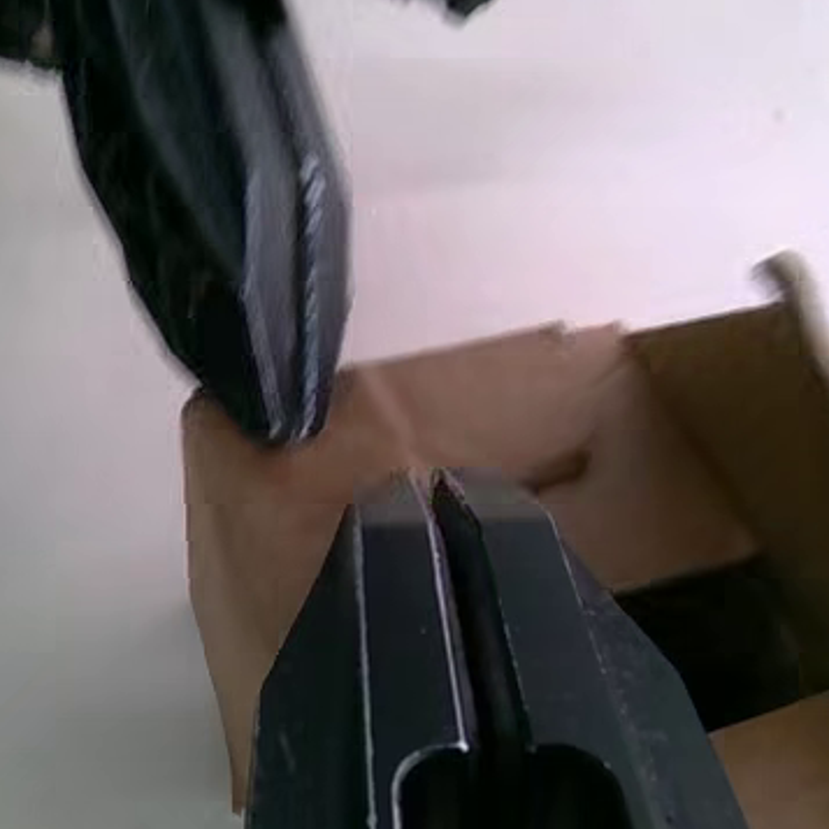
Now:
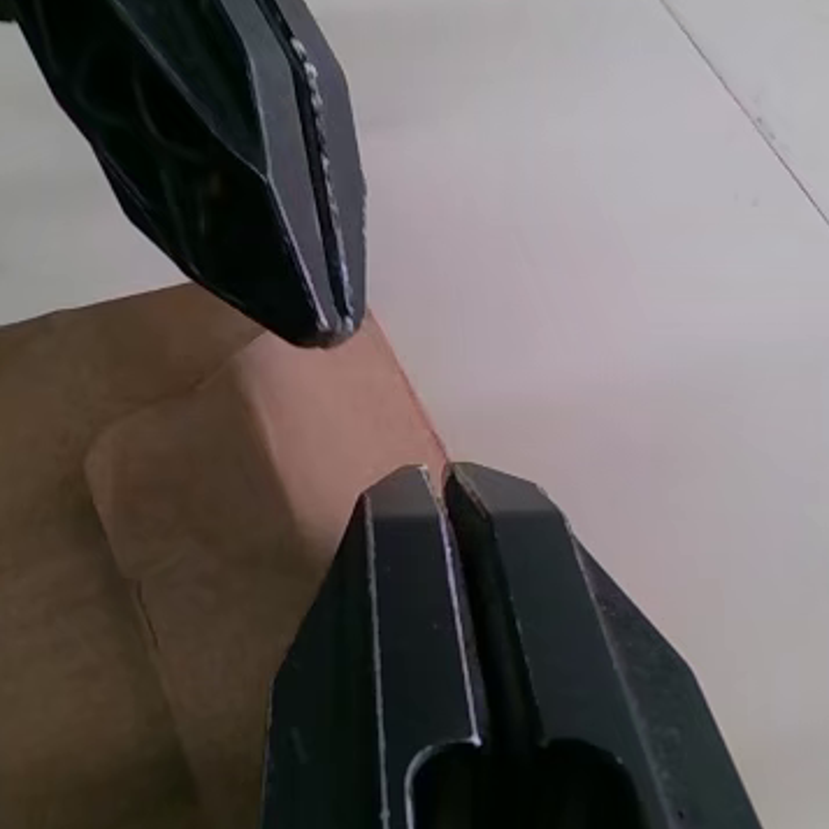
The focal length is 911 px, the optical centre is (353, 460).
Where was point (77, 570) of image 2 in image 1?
hidden
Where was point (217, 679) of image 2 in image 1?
hidden
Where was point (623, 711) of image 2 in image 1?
on the gripper
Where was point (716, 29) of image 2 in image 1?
out of view
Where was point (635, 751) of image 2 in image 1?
on the gripper
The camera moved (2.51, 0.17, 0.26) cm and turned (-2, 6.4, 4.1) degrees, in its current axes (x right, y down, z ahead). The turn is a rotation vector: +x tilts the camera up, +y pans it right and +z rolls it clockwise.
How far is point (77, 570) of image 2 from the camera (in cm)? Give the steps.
Match in image 1: hidden, so can't triangulate
Depth ~ 10.4 cm
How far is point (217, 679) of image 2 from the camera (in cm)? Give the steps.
Match in image 1: hidden, so can't triangulate
Depth ~ 9.8 cm
